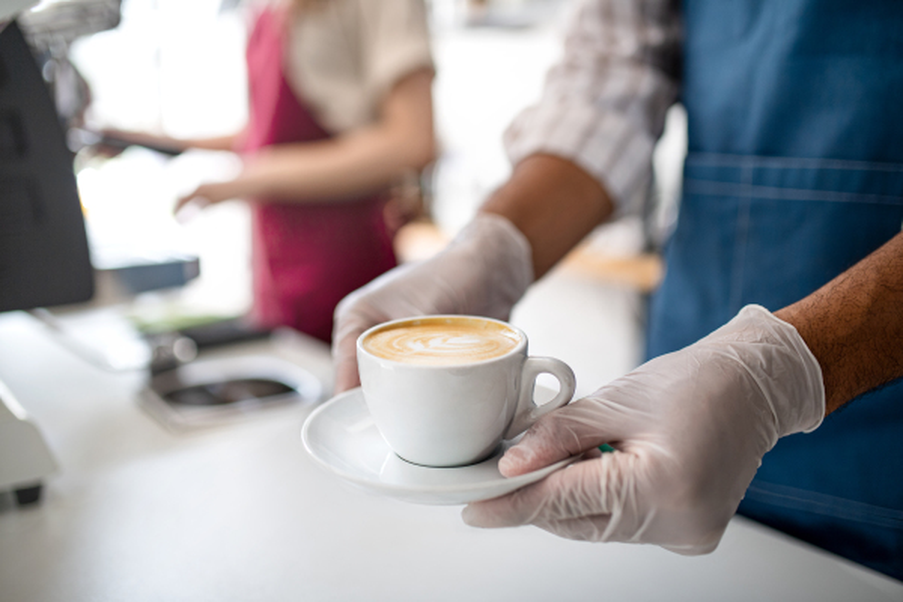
Can I get the width of the white latex glove at x=665, y=441? Round it. About 0.09 metres across.
Can I get the width of the white coffee cup? Round it. About 0.08 metres across.
Give an estimate of the overall length of the cup rim at x=441, y=366. Round it. I'd say 0.09 metres.
So how long's the white saucer? Round it. It comes to about 0.13 metres.
